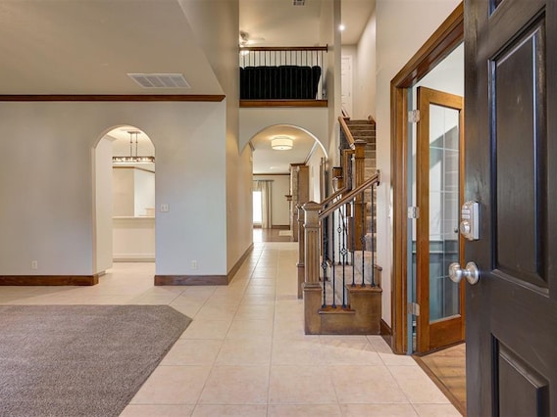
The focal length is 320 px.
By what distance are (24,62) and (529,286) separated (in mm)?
4471

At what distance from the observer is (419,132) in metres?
2.29

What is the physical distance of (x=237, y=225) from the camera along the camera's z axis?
224 inches

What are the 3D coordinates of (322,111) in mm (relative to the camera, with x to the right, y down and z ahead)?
(748, -1671, 5542)

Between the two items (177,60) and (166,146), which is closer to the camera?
(177,60)

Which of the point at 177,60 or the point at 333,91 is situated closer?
the point at 177,60

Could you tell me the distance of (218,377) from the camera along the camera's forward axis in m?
2.09

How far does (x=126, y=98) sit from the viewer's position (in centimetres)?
444

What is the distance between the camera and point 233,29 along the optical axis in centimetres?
525

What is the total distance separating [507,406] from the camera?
793 mm

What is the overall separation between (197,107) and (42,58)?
174 cm

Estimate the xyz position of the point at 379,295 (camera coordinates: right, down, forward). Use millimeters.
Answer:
(849, 733, 2731)

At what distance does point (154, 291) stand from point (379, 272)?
2.93 metres

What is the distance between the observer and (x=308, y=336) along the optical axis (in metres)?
2.72

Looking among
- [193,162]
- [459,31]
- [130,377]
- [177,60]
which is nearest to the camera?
[459,31]

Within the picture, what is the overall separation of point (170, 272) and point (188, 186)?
1220mm

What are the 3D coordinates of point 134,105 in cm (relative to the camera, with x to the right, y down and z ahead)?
(-198, -143, 448)

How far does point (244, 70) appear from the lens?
5.95m

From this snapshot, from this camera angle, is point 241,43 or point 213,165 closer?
point 213,165

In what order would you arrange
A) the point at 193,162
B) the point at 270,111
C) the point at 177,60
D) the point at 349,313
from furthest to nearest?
the point at 270,111
the point at 193,162
the point at 177,60
the point at 349,313

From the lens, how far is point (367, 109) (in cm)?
773

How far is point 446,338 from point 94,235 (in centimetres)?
448

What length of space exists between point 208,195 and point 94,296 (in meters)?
1.88
